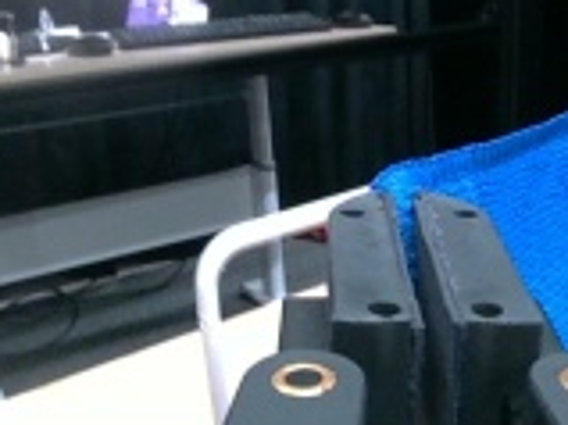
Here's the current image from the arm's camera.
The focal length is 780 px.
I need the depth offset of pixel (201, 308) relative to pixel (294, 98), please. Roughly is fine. -222 cm.
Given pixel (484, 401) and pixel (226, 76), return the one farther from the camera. Pixel (226, 76).
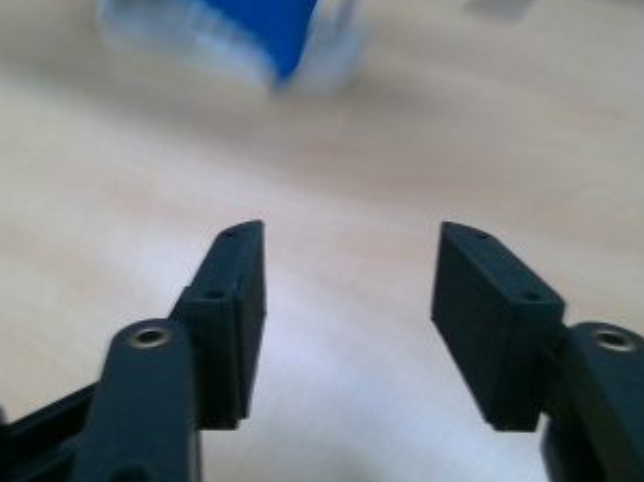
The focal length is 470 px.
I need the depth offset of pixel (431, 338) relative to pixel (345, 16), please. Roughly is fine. -16 cm.
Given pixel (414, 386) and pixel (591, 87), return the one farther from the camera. Pixel (591, 87).
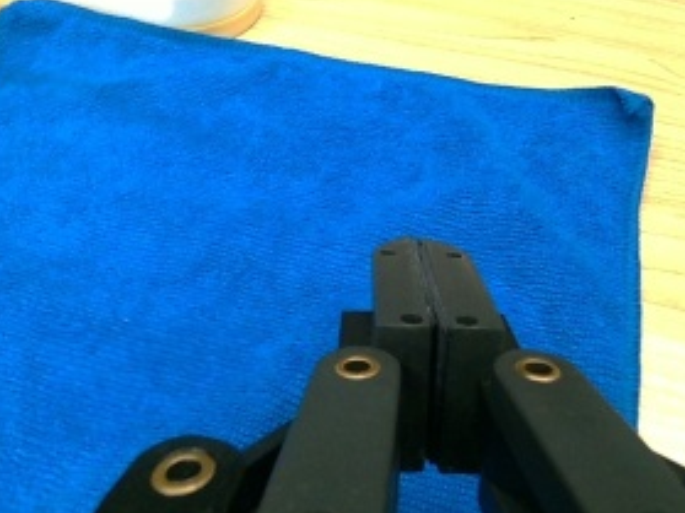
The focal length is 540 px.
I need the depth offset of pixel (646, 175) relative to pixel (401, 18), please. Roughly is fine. -7 cm.
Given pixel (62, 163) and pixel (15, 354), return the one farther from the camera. Pixel (62, 163).
